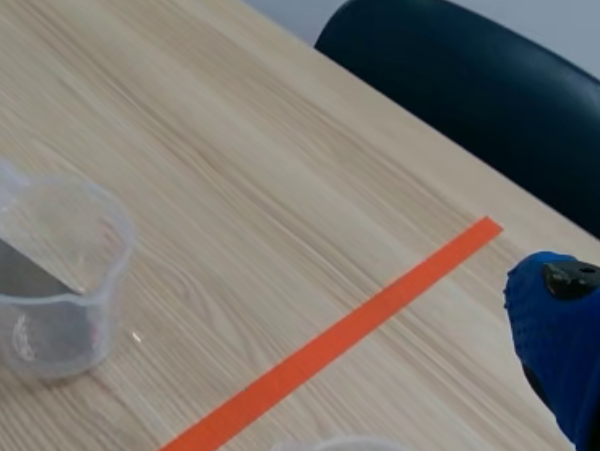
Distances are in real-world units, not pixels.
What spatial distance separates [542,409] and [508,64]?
1.164ft

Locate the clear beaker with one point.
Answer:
[55,270]

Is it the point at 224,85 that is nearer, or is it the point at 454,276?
the point at 454,276

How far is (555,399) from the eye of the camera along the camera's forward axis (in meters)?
0.100

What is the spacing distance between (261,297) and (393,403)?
11.4 cm

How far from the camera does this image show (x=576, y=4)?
1.035 metres

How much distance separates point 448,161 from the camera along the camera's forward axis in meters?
0.592

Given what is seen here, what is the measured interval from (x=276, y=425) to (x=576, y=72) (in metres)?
0.449

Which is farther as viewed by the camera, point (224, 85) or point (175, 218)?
point (224, 85)

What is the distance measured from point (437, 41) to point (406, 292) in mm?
310

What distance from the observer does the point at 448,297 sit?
1.536 feet

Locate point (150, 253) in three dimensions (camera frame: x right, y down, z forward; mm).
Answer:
(-106, 20, 450)

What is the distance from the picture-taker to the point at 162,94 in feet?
1.933

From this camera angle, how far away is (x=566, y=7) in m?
1.037

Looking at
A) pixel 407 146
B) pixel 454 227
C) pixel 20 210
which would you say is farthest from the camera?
pixel 407 146

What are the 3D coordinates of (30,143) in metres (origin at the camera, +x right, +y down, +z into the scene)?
(-0.215, -0.065, 0.509)

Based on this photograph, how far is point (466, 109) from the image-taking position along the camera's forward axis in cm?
64.0

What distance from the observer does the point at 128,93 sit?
58.2 cm
